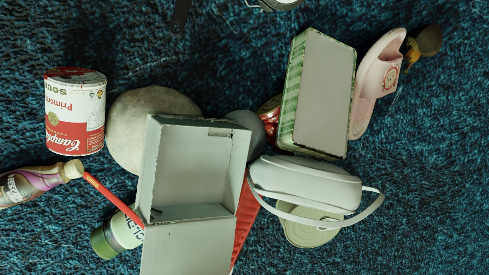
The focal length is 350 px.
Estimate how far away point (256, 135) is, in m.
0.638
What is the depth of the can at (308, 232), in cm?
74.6
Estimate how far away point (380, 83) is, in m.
0.608
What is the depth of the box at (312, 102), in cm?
58.3
